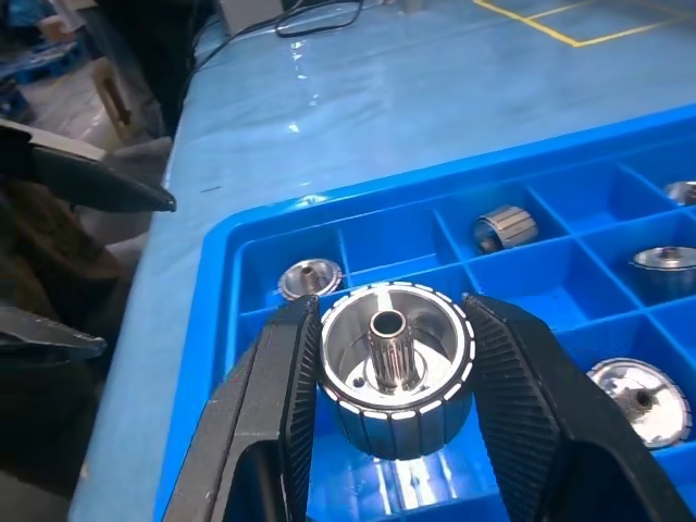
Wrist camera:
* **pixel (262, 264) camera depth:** 0.23 metres
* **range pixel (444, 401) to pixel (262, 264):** 0.17 metres
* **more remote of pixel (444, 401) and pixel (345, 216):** Pixel (345, 216)
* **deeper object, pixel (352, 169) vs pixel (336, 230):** Pixel (352, 169)
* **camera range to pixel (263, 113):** 0.49 metres
